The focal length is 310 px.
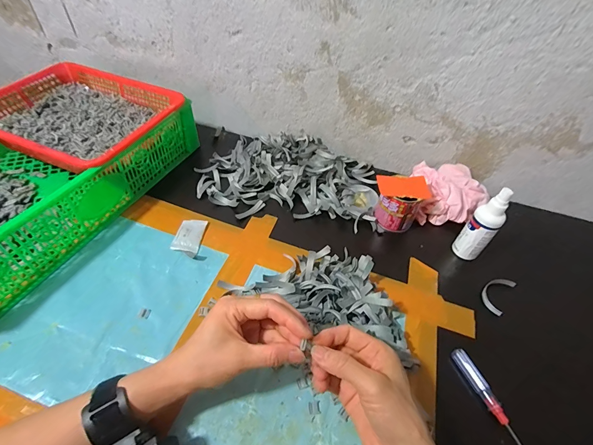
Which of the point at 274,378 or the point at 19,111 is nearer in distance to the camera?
the point at 274,378

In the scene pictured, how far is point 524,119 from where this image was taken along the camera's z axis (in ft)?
1.644

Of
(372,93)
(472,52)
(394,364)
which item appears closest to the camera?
(394,364)

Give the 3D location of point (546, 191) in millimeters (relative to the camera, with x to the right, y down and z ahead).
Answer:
(456, -57, 569)

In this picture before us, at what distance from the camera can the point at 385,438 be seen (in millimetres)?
255

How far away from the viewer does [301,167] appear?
22.33 inches

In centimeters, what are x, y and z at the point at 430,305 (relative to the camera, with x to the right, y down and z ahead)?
(18.7, 11.5, 43.4)

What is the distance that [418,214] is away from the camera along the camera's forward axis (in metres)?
0.522

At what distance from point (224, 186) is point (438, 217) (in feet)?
1.259

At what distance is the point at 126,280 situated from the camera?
426 millimetres

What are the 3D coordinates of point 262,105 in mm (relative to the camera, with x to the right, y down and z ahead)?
(-71, -240, 640)

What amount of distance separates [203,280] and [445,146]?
479 millimetres

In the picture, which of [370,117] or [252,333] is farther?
[370,117]

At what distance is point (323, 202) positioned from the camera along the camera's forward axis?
0.545 metres

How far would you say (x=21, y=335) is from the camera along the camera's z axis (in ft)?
1.209

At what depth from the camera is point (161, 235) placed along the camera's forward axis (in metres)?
0.480

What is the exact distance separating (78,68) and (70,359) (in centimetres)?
57.2

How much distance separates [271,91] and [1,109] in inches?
18.52

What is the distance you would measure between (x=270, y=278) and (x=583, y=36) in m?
0.529

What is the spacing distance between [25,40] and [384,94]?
827 millimetres

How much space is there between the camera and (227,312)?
288mm

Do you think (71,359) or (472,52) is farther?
(472,52)

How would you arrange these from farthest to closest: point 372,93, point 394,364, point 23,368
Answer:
point 372,93
point 23,368
point 394,364
